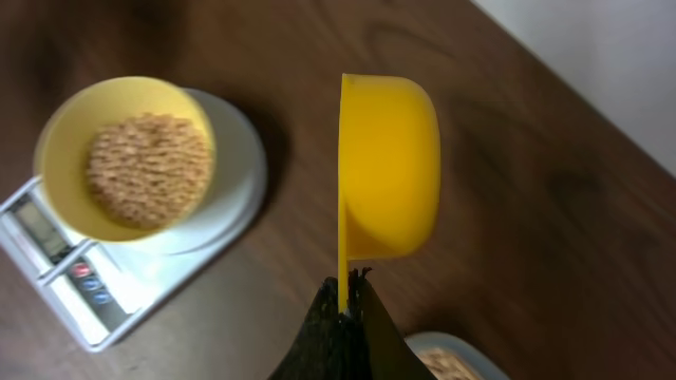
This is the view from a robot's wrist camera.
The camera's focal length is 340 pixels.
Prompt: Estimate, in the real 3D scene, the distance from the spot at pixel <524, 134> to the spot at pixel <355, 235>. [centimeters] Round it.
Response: 32

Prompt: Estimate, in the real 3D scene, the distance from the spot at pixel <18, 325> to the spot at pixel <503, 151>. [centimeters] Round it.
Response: 47

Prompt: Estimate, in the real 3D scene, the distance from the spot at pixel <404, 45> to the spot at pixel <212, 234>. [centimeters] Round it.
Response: 26

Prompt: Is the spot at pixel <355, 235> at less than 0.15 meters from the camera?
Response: Yes.

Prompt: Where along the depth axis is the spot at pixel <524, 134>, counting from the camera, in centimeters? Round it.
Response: 35

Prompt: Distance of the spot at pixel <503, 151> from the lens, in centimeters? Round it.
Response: 34

